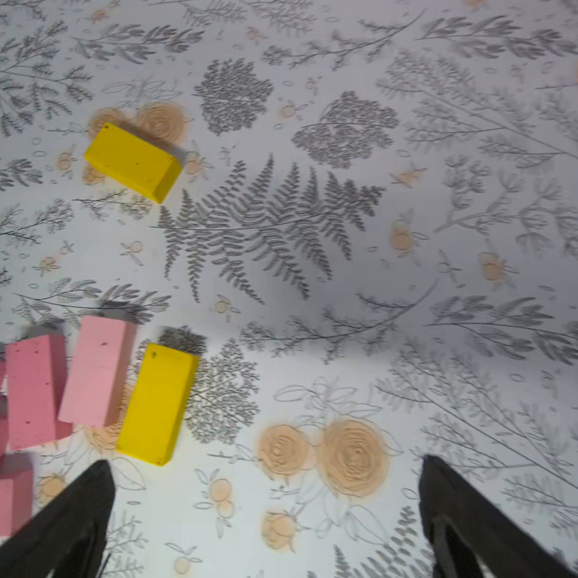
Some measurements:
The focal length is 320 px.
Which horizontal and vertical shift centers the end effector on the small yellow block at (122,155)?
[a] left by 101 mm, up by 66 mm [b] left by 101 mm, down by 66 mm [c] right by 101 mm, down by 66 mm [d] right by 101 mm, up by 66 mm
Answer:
a
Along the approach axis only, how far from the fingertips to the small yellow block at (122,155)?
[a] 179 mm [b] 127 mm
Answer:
a
